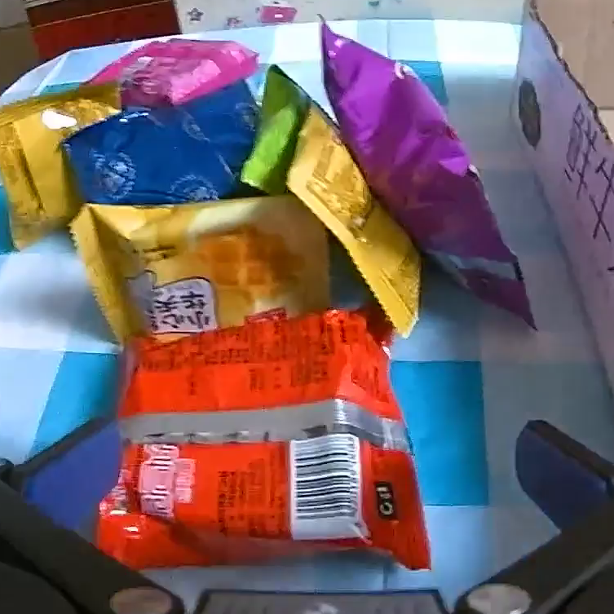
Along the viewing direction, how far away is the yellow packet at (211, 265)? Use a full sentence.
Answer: Along the camera's viewing axis, the yellow packet at (211, 265) is 196 mm out.
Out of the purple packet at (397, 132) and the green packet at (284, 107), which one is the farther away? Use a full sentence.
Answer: Of the purple packet at (397, 132) and the green packet at (284, 107), the more remote from the camera is the green packet.
